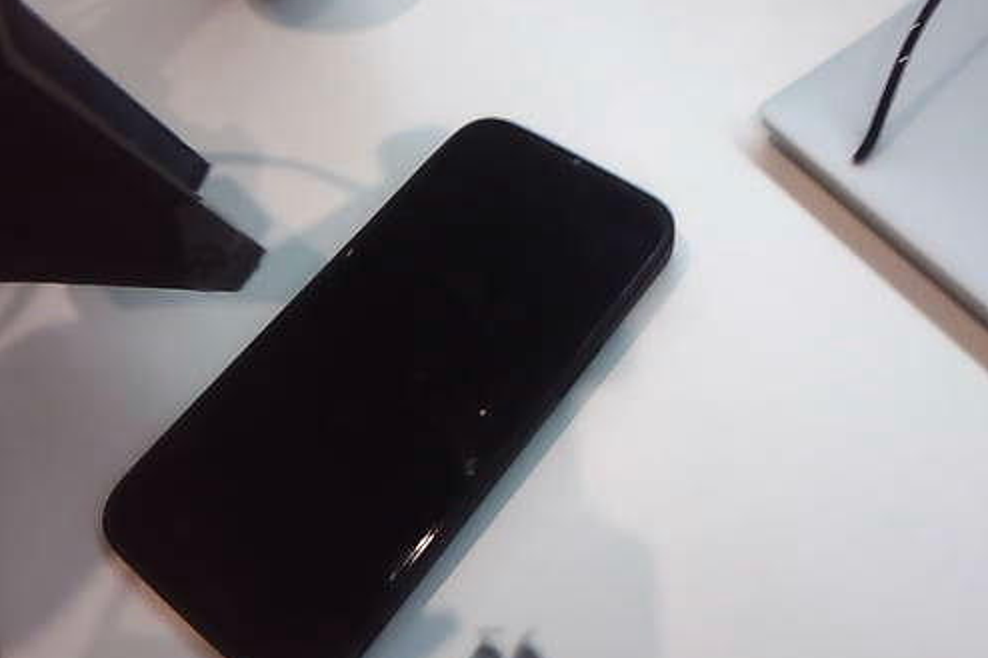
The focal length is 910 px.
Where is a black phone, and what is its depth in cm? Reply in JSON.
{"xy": [315, 483], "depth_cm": 23.5}
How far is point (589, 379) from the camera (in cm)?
25.2
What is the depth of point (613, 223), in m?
0.264
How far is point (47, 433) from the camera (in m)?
0.261
